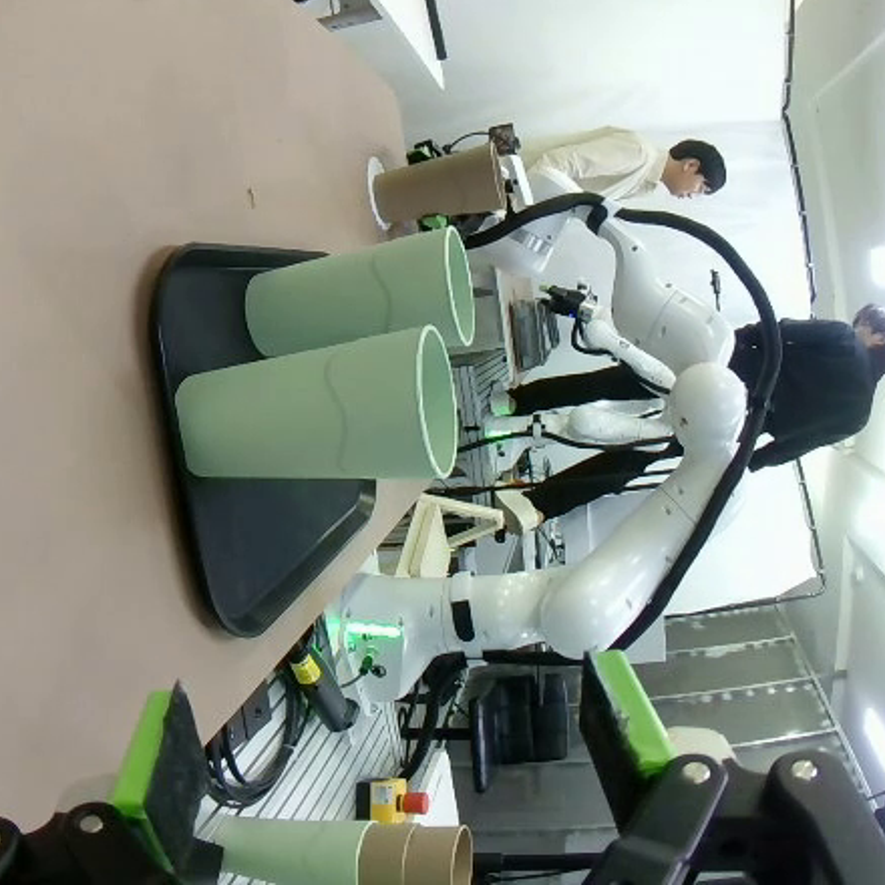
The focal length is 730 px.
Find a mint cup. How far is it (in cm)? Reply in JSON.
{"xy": [367, 407], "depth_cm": 36.6}
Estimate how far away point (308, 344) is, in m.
0.496
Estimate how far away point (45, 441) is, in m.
0.312
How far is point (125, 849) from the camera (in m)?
0.085
